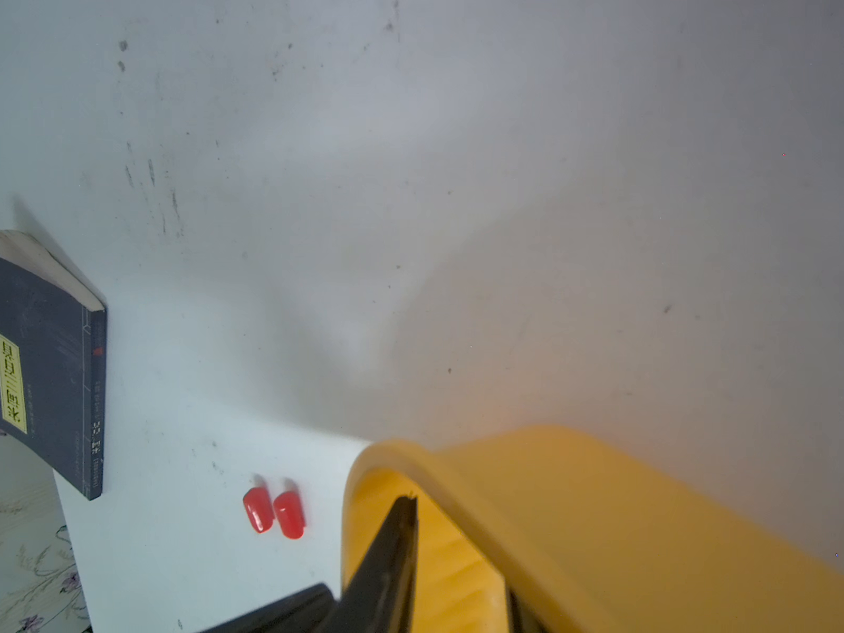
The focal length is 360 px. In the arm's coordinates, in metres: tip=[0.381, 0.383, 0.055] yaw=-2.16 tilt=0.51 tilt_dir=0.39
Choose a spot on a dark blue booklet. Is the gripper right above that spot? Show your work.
Dark blue booklet: at (44, 315)
Going straight down, the gripper lands at: (500, 441)
Error right in the picture: about -0.338 m
Error up in the picture: about 0.018 m
Picture right, in the arm's axes = (cos(yaw), sin(yaw)) = (cos(-2.16), sin(-2.16)) = (-0.556, -0.831)
Picture up, in the arm's axes = (-sin(yaw), cos(yaw)) = (0.831, -0.556)
Move = error right * picture right + error up * picture up = -0.338 * (-0.556, -0.831) + 0.018 * (0.831, -0.556) = (0.203, 0.271) m
Goal = tip + move = (0.381, 0.383) + (0.203, 0.271) = (0.584, 0.654) m
Length of the move = sqrt(0.203^2 + 0.271^2) = 0.339 m
Lined up (within 0.02 m)? 0.339 >= 0.02, so no
